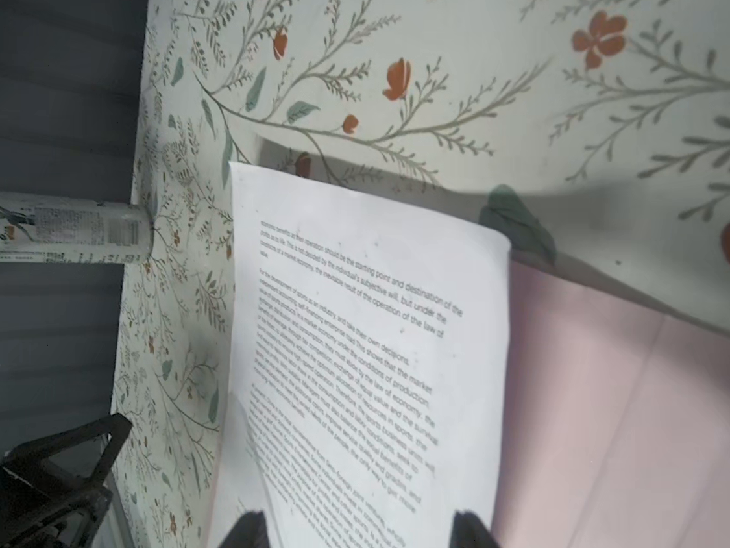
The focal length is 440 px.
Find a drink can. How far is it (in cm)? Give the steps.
Pixel: (55, 236)
Endpoints: (53, 262), (55, 197)
Apparent span = sqrt((55 - 53)**2 + (262 - 197)**2) = 65 px
Real span ~ 5.5 cm
Depth = focal length * real span / apparent span = 440 * 5.5 / 65 = 37.2 cm
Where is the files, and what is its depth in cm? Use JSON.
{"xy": [366, 347], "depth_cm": 19.6}
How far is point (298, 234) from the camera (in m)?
0.234
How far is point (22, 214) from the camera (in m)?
0.368
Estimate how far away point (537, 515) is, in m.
0.140
